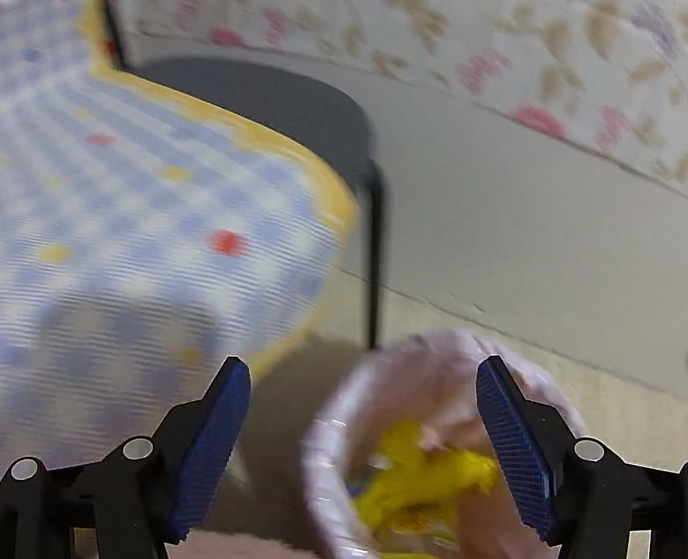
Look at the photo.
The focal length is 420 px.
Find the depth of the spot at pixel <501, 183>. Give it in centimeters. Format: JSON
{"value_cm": 56.8}
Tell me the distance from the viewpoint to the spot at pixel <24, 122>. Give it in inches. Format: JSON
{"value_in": 12.1}
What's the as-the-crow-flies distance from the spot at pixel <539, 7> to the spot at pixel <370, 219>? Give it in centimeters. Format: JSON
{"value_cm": 34.1}
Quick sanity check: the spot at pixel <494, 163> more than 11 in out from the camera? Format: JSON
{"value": true}
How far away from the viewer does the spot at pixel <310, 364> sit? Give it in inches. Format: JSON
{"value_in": 27.6}
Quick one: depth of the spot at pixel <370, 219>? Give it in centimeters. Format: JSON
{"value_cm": 36.5}
